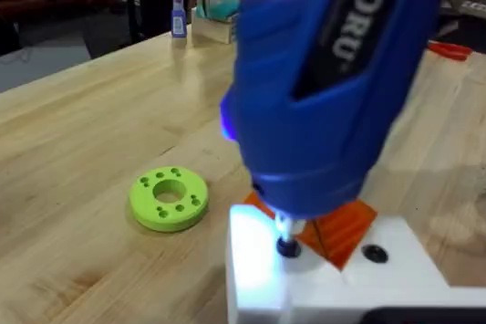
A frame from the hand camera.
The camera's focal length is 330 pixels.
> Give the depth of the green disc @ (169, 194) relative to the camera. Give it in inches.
15.6 in
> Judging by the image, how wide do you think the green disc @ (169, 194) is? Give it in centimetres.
8.6 cm
